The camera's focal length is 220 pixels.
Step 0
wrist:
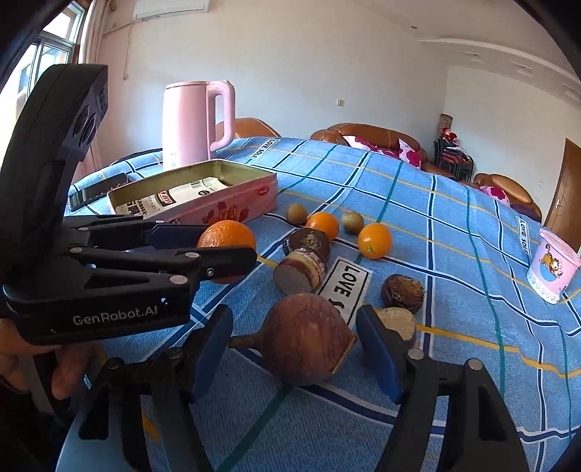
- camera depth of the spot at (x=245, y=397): 10.0 cm
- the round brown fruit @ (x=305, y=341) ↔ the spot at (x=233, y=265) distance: 5.9 cm
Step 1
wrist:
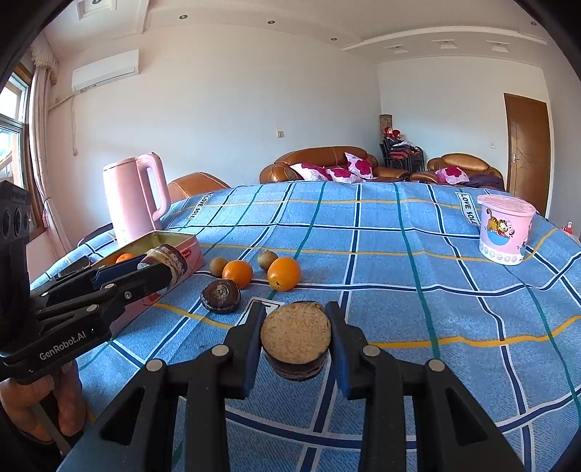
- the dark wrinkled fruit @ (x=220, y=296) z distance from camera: 21.1 cm
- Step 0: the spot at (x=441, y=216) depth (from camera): 31.2 cm
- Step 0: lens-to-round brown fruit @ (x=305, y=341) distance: 9.4 cm
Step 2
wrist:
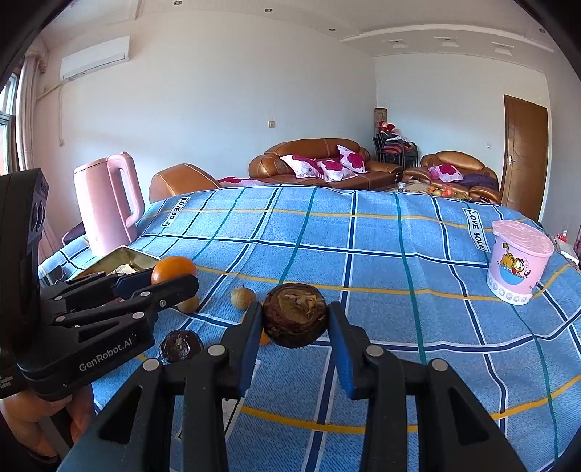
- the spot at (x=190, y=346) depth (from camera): 16.2 cm
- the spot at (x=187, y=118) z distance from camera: 187.2 cm
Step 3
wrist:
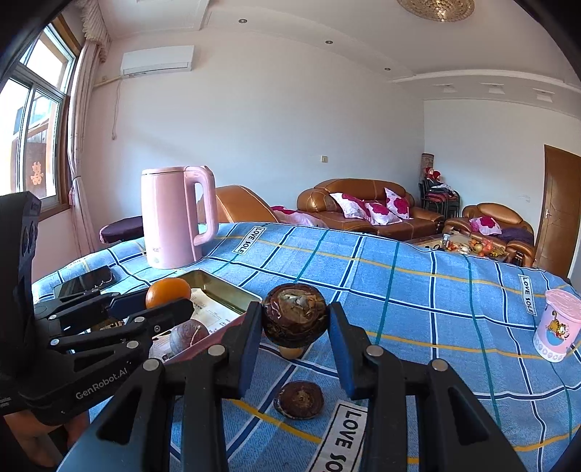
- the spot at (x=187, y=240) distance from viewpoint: 43.9 cm
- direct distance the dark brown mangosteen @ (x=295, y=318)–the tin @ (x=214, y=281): 23.6 cm
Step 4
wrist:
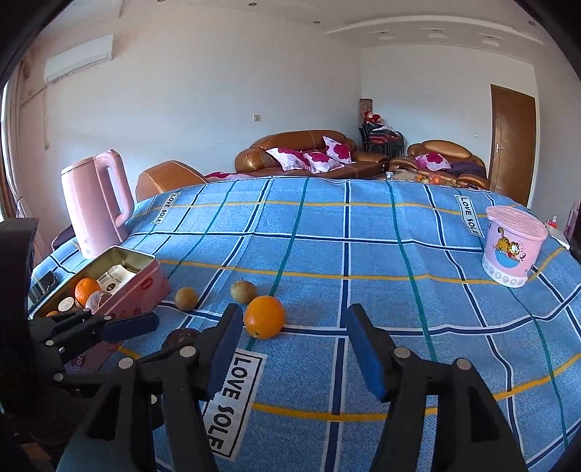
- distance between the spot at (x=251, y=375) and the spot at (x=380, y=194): 33.3 cm
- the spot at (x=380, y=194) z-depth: 35.4 cm
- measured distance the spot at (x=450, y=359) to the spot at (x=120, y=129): 257.8 cm
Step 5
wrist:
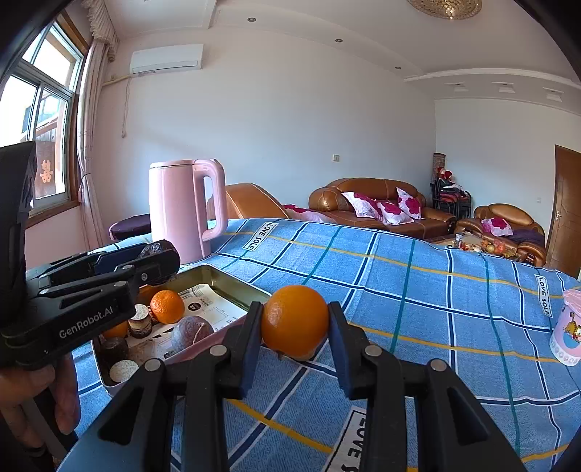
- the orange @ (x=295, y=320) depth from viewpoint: 10.2 cm
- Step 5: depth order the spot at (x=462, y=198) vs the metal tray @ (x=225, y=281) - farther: the spot at (x=462, y=198)
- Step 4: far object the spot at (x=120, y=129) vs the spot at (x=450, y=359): the spot at (x=120, y=129)
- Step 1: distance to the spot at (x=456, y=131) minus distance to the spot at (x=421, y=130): -53.4 cm
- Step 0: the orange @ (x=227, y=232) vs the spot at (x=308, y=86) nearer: the orange @ (x=227, y=232)
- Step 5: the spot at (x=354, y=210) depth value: 237.4 cm
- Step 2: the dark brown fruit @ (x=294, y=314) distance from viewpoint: 10.9 cm
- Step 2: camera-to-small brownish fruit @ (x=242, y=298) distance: 22.1 cm
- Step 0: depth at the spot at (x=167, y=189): 29.9 cm
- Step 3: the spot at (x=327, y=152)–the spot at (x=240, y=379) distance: 298.1 cm
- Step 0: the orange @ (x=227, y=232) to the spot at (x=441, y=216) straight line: 34.1 cm
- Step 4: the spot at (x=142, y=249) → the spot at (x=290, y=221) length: 27.8 cm
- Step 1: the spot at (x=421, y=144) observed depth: 327.0 cm
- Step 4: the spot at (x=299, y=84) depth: 259.6 cm
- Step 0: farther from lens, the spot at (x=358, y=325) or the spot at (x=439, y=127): the spot at (x=439, y=127)
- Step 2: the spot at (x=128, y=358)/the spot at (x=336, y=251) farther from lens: the spot at (x=336, y=251)
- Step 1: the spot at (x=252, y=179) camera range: 261.9 cm
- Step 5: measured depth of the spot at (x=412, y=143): 314.0 cm
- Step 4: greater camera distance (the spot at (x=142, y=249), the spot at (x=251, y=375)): the spot at (x=142, y=249)
